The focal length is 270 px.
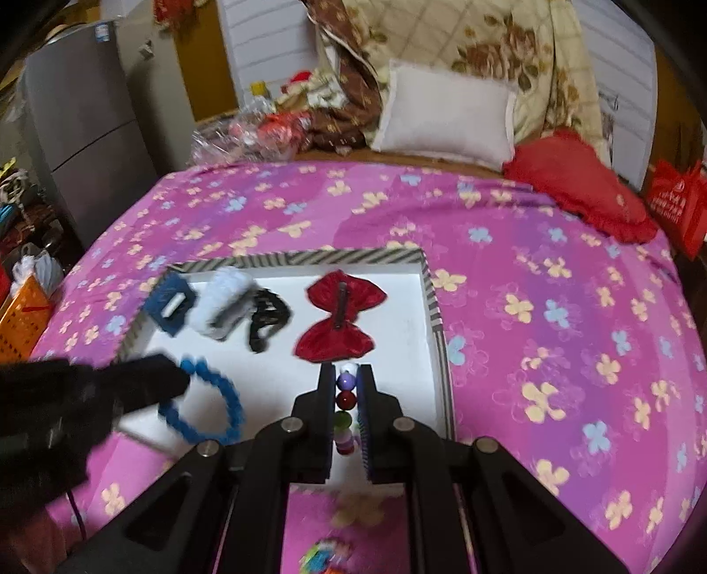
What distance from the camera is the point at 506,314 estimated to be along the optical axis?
0.242 m

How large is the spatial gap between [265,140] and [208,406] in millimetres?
783

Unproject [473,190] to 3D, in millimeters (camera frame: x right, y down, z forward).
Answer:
(206, -174, 361)

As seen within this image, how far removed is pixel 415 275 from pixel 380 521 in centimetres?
23.9

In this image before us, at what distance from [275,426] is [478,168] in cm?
73.9

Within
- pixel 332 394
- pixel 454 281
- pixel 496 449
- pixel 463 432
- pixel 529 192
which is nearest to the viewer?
pixel 496 449

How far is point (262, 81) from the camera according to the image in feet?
2.631

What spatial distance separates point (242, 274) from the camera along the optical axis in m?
0.268

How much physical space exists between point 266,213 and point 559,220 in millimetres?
519

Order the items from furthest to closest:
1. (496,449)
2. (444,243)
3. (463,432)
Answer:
(444,243) > (463,432) > (496,449)

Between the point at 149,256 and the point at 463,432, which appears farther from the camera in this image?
the point at 149,256

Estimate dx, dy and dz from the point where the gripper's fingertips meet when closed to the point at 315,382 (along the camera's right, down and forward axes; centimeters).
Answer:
(-2.3, 3.1, 9.3)

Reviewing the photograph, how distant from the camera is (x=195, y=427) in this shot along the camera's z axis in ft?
0.654

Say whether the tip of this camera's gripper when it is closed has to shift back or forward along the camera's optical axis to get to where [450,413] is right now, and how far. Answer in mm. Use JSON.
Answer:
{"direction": "forward", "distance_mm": 29}

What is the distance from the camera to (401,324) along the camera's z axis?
0.249m

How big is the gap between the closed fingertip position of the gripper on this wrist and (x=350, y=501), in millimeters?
108

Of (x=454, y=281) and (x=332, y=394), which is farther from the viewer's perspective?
(x=454, y=281)

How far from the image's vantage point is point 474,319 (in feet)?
0.802

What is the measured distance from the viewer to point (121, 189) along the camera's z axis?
3.020 ft

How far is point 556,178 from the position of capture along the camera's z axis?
1.271ft

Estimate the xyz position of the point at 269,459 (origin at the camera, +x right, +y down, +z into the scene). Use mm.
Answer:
(-19, 43, 62)

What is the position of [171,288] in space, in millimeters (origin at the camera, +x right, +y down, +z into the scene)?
(-195, -16, 266)

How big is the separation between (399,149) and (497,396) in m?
0.680

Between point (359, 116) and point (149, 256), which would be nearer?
point (149, 256)

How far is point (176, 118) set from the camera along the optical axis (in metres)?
1.073

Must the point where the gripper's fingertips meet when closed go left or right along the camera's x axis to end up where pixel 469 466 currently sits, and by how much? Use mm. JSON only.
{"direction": "right", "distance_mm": 37}

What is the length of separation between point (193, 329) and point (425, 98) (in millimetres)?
803
